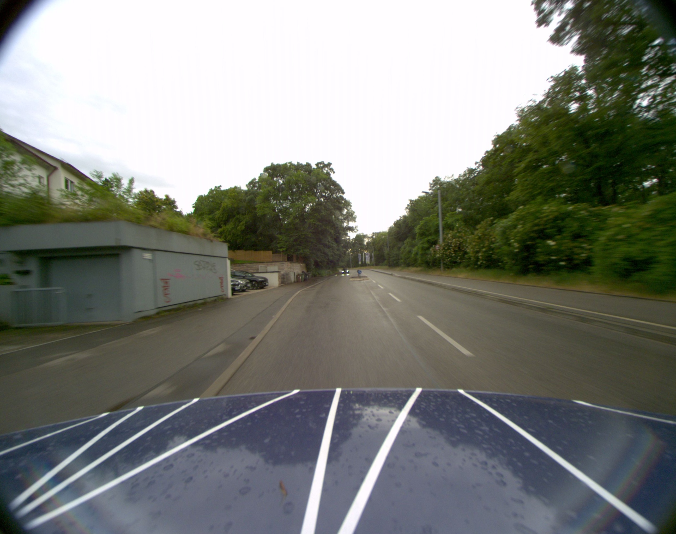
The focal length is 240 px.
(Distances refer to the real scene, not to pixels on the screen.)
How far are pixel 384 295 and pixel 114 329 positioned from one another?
9.79 meters

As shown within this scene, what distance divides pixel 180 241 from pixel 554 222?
53.9ft

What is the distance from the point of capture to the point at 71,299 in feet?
24.7

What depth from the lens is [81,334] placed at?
255 inches

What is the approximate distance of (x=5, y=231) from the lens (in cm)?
691

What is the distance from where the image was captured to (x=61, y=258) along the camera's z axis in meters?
7.24

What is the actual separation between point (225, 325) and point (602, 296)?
1134 centimetres

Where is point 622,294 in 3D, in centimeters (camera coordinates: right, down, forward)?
(847, 75, 711)

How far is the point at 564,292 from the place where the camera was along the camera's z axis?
8056 millimetres

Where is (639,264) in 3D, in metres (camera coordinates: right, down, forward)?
(9.07, -0.16, 7.17)

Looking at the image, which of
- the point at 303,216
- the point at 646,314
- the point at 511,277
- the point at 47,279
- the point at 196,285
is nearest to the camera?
the point at 646,314

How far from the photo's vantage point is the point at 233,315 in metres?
8.73

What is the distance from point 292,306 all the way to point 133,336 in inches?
221

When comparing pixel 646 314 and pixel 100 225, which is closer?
pixel 646 314

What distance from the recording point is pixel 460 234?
2308 cm

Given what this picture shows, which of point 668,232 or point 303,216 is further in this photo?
point 303,216

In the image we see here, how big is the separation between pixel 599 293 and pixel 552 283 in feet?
9.00

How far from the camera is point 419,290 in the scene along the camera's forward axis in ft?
40.1

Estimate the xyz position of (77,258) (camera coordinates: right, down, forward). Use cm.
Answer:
(-800, -36, 724)

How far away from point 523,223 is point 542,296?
5.89 m

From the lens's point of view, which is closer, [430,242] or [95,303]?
[95,303]

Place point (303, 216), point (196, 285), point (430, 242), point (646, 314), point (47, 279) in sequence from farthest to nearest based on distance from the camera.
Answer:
1. point (303, 216)
2. point (430, 242)
3. point (196, 285)
4. point (47, 279)
5. point (646, 314)

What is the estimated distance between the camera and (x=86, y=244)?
6.91m
